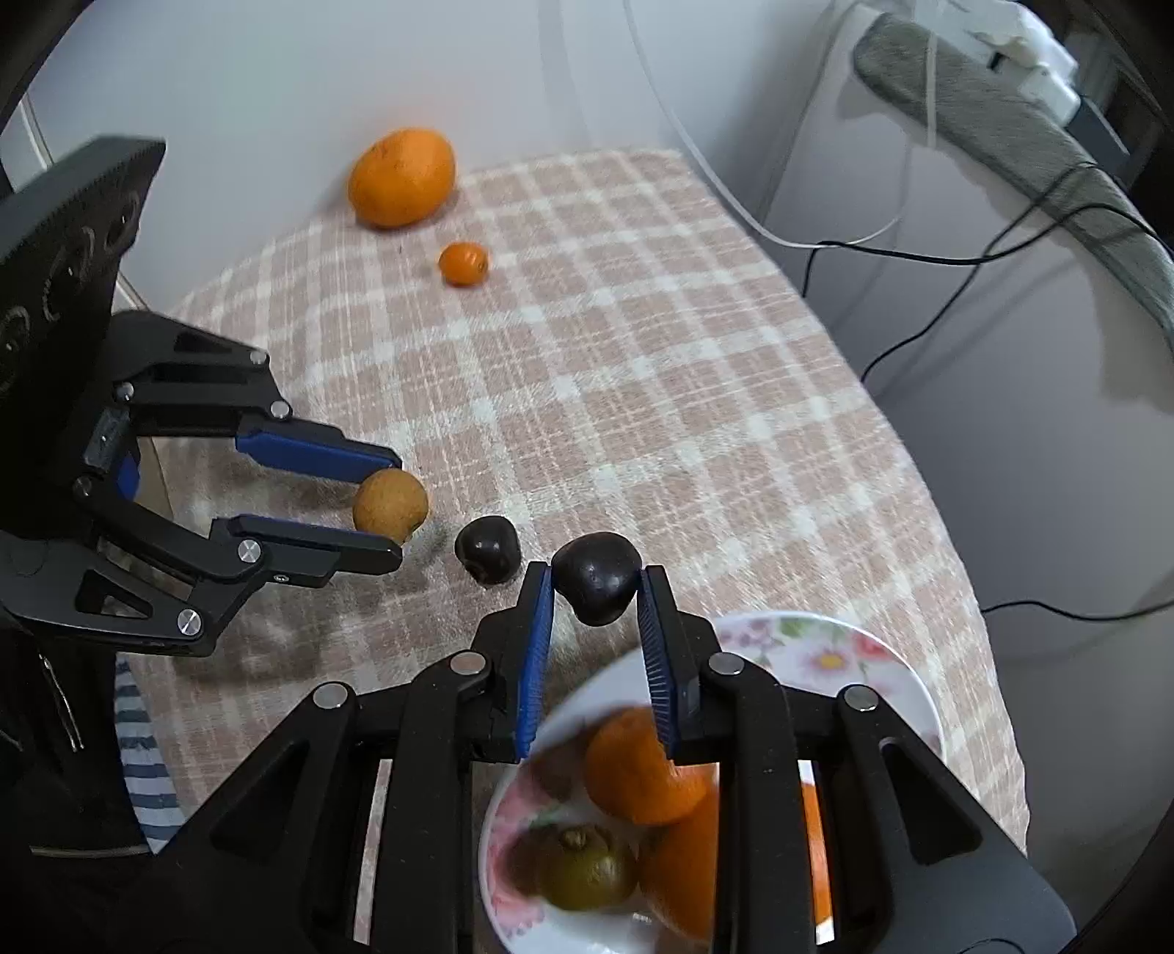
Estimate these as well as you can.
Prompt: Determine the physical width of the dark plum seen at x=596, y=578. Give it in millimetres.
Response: 23 millimetres

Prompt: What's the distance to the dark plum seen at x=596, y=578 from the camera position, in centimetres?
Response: 11.3 centimetres

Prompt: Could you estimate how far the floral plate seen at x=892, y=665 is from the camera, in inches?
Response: 5.0 inches

